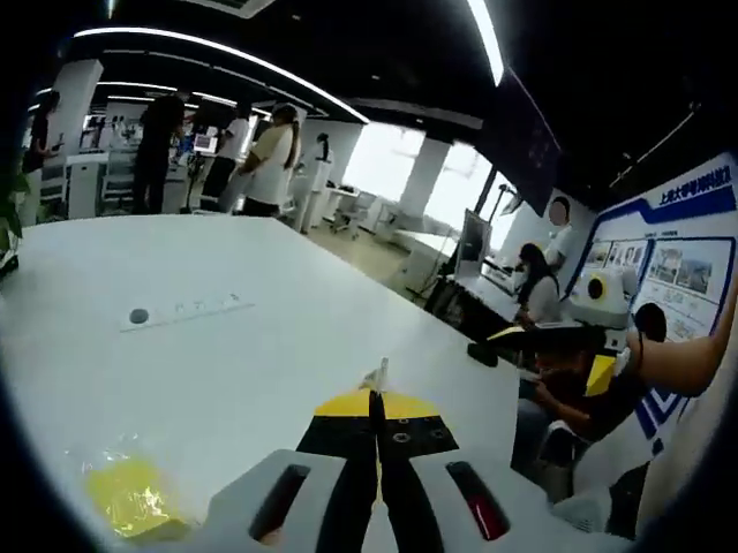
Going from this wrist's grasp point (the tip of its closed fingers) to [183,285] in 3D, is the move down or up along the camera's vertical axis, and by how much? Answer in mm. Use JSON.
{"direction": "up", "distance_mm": 32}

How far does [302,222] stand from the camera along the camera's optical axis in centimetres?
369.1

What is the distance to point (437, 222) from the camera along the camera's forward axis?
467.6cm

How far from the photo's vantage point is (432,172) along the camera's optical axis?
4.689m

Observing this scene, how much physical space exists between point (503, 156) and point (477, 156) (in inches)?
174.46

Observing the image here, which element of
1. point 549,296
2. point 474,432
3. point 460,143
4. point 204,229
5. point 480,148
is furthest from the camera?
point 460,143

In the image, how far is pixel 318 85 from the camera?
137.67 inches

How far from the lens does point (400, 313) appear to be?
670mm

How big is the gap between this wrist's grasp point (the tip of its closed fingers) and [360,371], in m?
0.301

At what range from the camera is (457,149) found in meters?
4.387

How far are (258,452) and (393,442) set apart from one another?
0.787 ft

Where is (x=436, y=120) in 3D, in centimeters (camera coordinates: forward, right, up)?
(383.9, 118.6, 294.9)

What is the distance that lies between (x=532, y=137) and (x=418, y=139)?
15.768 feet

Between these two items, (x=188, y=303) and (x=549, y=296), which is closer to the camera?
(x=188, y=303)

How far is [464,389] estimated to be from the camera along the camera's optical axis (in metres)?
0.442

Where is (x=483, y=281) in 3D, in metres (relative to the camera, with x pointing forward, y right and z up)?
(0.956, 0.462, -0.023)

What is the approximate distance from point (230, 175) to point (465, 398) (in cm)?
283.0

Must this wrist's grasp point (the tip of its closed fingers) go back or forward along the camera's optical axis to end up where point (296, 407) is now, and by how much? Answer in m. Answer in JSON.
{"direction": "forward", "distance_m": 0.159}

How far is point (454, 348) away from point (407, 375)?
0.711ft

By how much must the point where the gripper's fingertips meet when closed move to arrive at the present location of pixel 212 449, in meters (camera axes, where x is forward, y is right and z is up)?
(0.046, -0.172, -0.138)

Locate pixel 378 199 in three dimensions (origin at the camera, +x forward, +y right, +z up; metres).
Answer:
(4.969, 0.106, 1.604)

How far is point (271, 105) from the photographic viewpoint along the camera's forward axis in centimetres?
510.3

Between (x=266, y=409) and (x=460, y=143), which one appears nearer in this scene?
(x=266, y=409)

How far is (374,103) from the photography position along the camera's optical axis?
4.046 m

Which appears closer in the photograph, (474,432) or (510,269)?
(474,432)

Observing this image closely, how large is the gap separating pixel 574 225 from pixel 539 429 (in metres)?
4.296

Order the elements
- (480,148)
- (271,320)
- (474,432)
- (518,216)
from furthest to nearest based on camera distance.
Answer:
(518,216) > (480,148) > (271,320) > (474,432)
